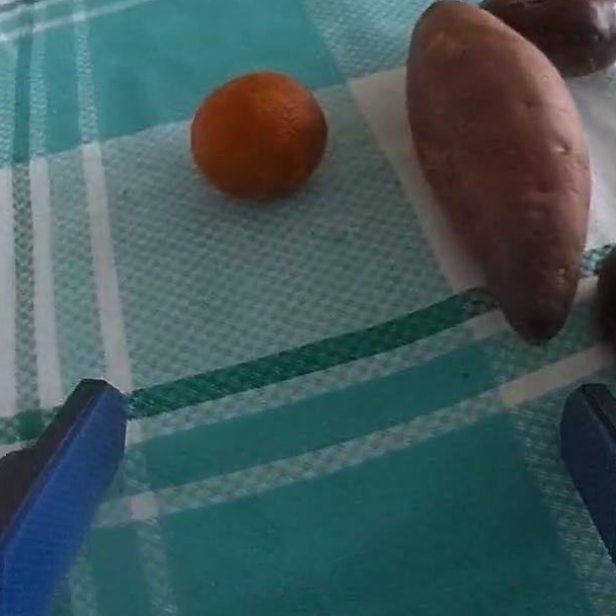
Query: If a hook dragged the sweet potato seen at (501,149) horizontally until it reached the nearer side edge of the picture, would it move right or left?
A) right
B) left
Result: A
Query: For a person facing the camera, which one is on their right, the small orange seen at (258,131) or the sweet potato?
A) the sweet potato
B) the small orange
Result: B
